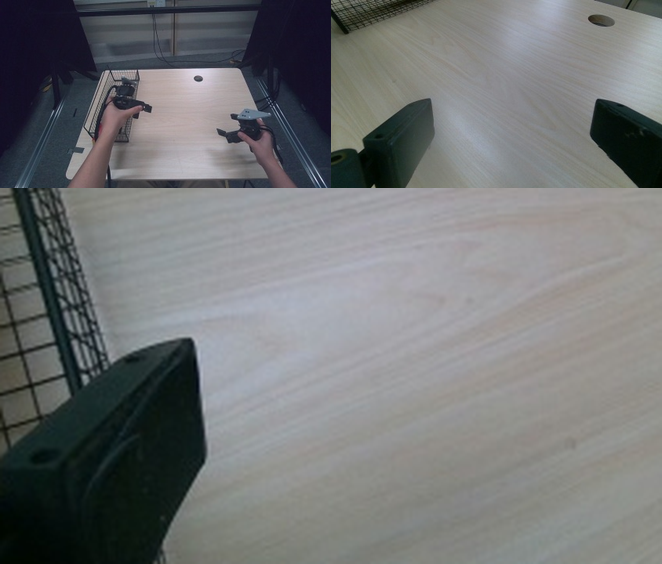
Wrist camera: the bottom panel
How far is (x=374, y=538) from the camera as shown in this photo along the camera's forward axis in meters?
0.25

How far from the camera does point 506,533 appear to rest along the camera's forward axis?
259 mm

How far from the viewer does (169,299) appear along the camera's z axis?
247mm

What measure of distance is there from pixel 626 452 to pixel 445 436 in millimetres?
97

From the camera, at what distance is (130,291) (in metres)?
0.24

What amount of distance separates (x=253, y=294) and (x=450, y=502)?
0.13 metres

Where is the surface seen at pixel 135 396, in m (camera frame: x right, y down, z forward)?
(-0.026, 0.003, 0.079)

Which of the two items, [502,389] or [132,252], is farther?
[502,389]

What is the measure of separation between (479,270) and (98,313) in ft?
0.57

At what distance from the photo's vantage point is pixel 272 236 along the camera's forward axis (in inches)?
10.18

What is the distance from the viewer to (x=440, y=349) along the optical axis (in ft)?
0.87

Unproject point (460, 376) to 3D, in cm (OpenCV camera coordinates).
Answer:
(6.2, 0.0, 26.6)

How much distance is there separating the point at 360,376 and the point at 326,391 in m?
0.02

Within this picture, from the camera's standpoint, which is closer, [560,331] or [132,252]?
[132,252]

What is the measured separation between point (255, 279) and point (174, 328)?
0.04m

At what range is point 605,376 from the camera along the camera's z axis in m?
0.28

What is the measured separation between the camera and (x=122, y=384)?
0.267 ft

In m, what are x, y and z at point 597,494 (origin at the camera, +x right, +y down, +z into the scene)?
(0.129, 0.057, 0.270)

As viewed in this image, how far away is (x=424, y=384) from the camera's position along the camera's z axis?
0.860 ft

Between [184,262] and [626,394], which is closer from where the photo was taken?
[184,262]
